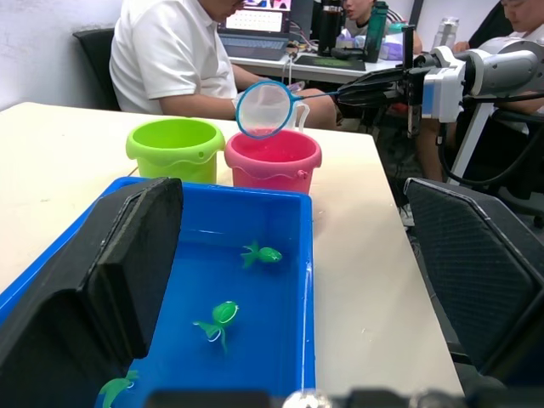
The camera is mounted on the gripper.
Q1. Find the distance between the point at 467,221 and the camera.
A) 2.8 inches B) 5.3 inches
A1. A

Q2. What's the depth of the point at 175,210 in this frame?
A) 1.4 inches B) 3.6 inches C) 2.2 inches D) 0.9 inches
A2. B

Q3. i need the depth for the point at 411,275
A) 4.4 inches B) 8.0 inches C) 14.3 inches D) 25.6 inches
A3. C

Q4. Which one's further back, the point at 165,87 or the point at 286,256?
A) the point at 286,256 B) the point at 165,87
A4. B

Q5. Tell me the distance from the camera to the point at 387,252.
A) 9.7 inches B) 15.4 inches
A5. B

Q6. I want to know how far the point at 329,316 is from the camera.
A) 6.9 inches B) 2.3 inches C) 12.1 inches D) 4.0 inches
A6. C

